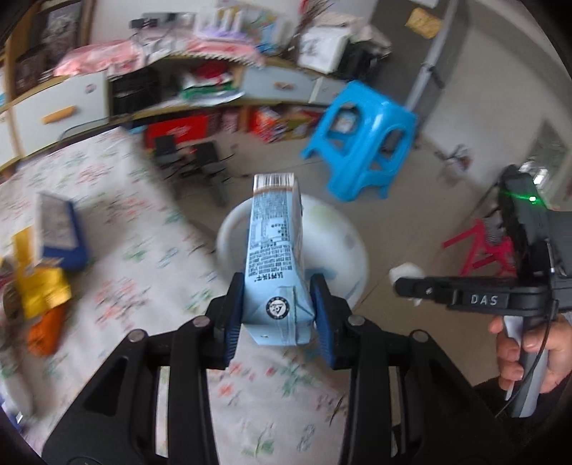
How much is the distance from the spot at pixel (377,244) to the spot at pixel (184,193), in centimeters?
Just about 72.4cm.
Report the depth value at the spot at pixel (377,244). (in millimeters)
About 782mm.
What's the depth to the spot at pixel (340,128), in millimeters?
Its depth is about 1573mm.
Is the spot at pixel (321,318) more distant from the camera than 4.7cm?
yes
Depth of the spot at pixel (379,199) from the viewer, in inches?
It's about 39.7in away.
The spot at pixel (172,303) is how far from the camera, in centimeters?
Around 16.3cm.
